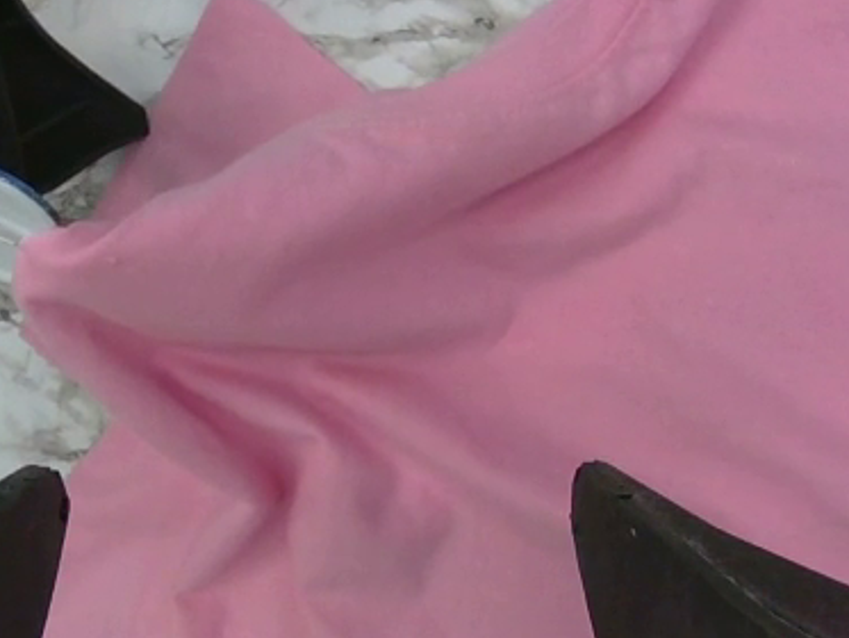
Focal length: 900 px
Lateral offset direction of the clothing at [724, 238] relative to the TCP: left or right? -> Should be right.
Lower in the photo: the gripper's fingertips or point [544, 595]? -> In the photo, point [544, 595] appears lower than the gripper's fingertips.
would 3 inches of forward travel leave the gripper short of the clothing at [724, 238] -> yep
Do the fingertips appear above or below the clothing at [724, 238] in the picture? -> The fingertips appear below the clothing at [724, 238] in the picture.
